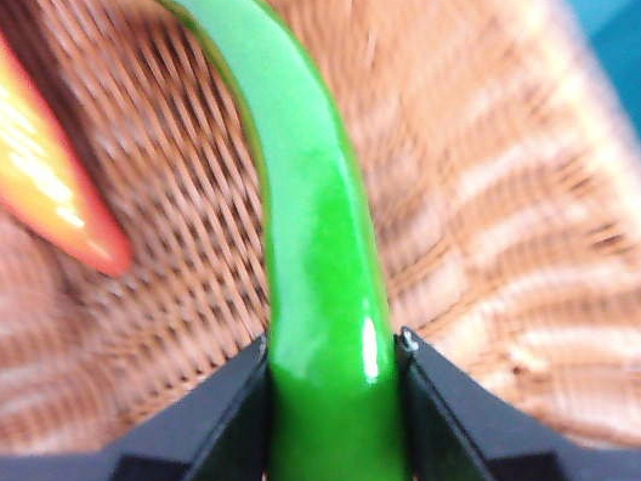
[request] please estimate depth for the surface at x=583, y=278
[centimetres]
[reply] That's 16.6 cm.
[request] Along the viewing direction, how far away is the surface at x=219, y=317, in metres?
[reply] 0.201 m or so.
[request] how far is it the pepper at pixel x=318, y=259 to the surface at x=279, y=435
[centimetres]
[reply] 3.3 cm
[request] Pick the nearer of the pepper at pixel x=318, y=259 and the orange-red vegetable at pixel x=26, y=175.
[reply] It looks like the pepper is nearer.
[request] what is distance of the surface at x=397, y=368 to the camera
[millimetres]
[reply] About 107 mm.
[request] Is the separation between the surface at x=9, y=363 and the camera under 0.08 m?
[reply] No
